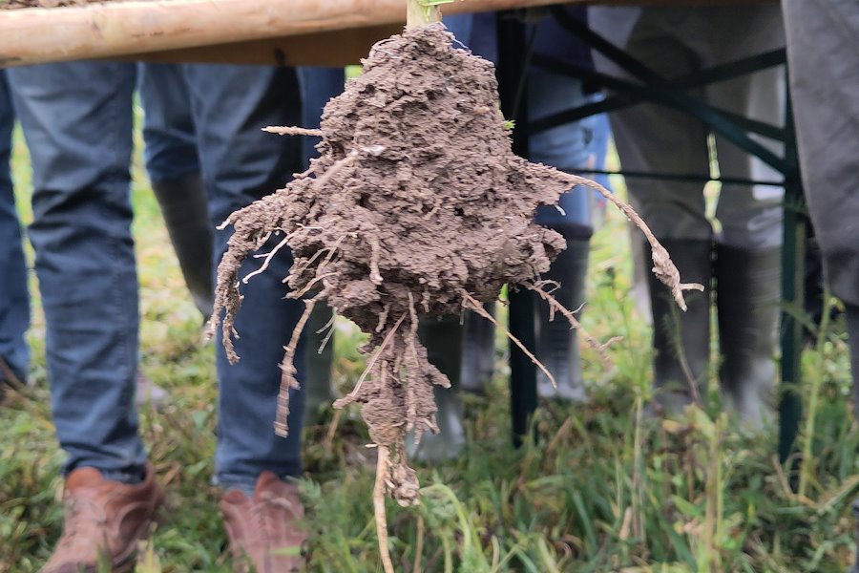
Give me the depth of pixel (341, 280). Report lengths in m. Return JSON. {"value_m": 1.36}
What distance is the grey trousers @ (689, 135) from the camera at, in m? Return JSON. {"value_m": 2.37}
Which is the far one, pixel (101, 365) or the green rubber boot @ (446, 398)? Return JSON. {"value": "green rubber boot @ (446, 398)"}
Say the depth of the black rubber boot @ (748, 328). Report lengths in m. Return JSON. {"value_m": 2.36}
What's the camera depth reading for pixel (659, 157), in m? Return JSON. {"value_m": 2.39}
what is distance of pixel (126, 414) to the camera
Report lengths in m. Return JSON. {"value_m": 1.99}
